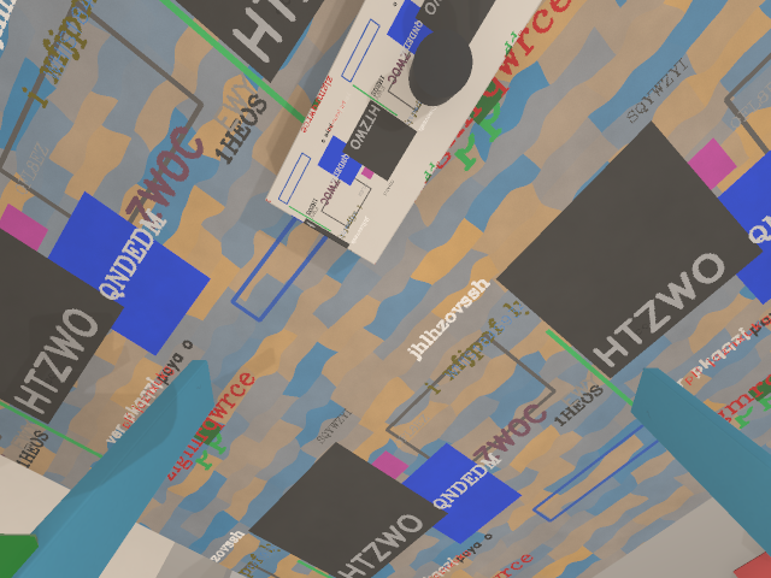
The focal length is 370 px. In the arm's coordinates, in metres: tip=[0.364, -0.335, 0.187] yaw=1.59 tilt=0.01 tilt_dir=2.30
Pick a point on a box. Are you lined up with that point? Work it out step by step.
Box: at (382, 122)
Going straight down, the gripper lands at: (395, 230)
Offset right in the image ≈ -0.012 m
Offset up in the image ≈ 0.073 m
Image right, in the arm's axes = (cos(yaw), sin(yaw)) = (cos(1.59), sin(1.59)) = (-0.019, 1.000)
Image up, in the arm's axes = (-sin(yaw), cos(yaw)) = (-1.000, -0.019)
Move = offset right × image right + offset up × image up = -0.012 × (-0.019, 1.000) + 0.073 × (-1.000, -0.019) = (-0.073, -0.013) m
Target = tip + move = (0.364, -0.335) + (-0.073, -0.013) = (0.291, -0.348) m
Length of the move = √((-0.073)² + (-0.013)²) = 0.074 m
Lined up (within 0.02 m)? 0.074 ≥ 0.02, so no
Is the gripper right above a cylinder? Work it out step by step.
Cylinder: at (440, 68)
Going straight down, the gripper lands at: (395, 230)
Offset right in the image ≈ 0.016 m
Offset up in the image ≈ 0.096 m
Image right, in the arm's axes = (cos(yaw), sin(yaw)) = (cos(1.59), sin(1.59)) = (-0.019, 1.000)
Image up, in the arm's axes = (-sin(yaw), cos(yaw)) = (-1.000, -0.019)
Move = offset right × image right + offset up × image up = 0.016 × (-0.019, 1.000) + 0.096 × (-1.000, -0.019) = (-0.096, 0.014) m
Target = tip + move = (0.364, -0.335) + (-0.096, 0.014) = (0.268, -0.321) m
Length of the move = √((-0.096)² + 0.014²) = 0.097 m
Lined up (within 0.02 m)? 0.097 ≥ 0.02, so no
